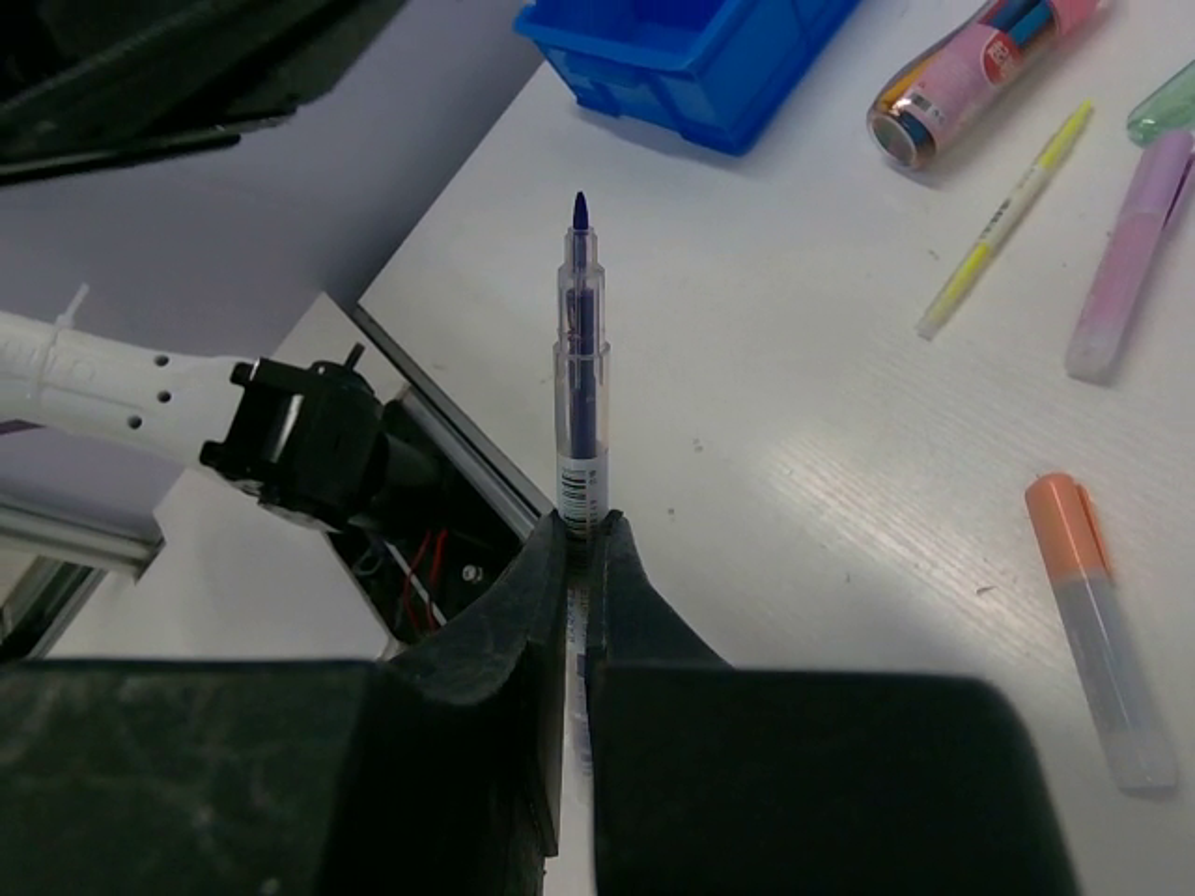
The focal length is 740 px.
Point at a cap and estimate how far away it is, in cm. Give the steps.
Position in the image: (1068, 536)
Edge pixels: (1050, 474), (1080, 573)
Span in pixels = √((1080 − 1050)² + (573 − 474)²) = 103 px
True span ≈ 4.1 cm
Distance = focal length × true span ÷ span in pixels = 740 × 4.1 ÷ 103 = 29.5 cm
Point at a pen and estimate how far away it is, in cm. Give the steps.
Position in the image: (1039, 176)
Edge pixels: (922, 336), (1090, 102)
Span in pixels = √((1090 − 922)² + (336 − 102)²) = 288 px
True span ≈ 14.7 cm
Distance = focal length × true span ÷ span in pixels = 740 × 14.7 ÷ 288 = 37.8 cm
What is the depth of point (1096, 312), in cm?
31.4
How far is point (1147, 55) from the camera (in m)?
0.361
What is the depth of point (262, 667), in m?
0.034
